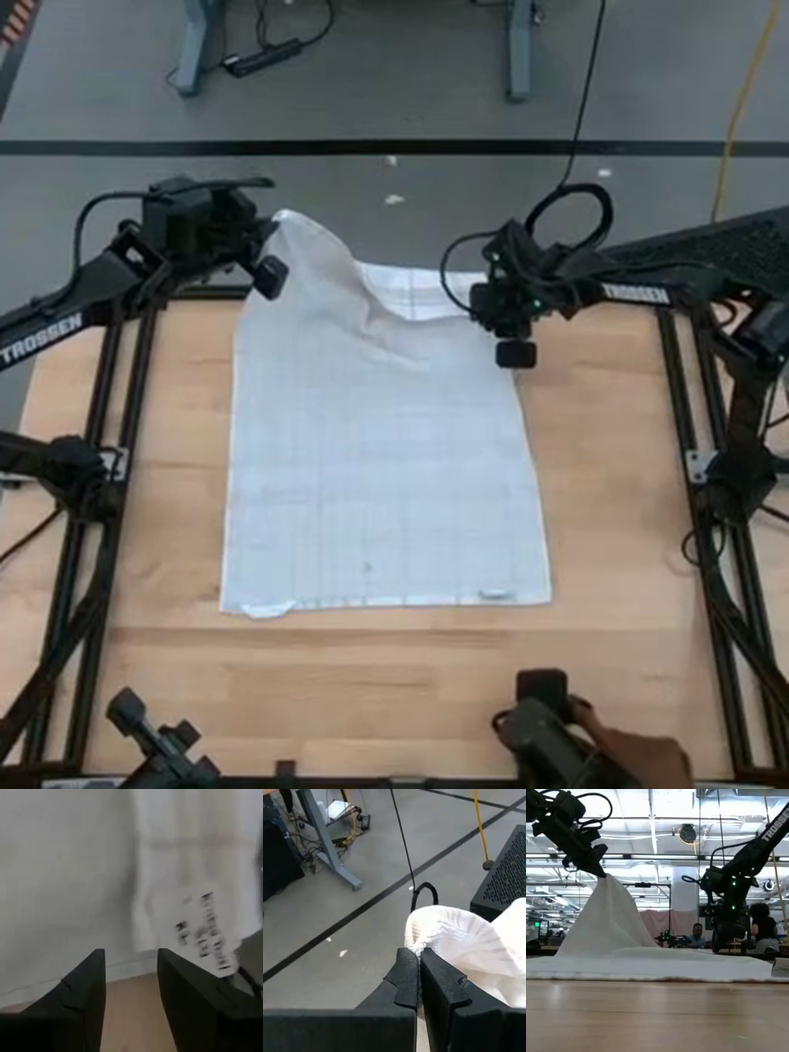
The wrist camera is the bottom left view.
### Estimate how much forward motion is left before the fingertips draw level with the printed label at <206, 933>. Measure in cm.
4.3 cm

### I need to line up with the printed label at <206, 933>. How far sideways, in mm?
50 mm to the right

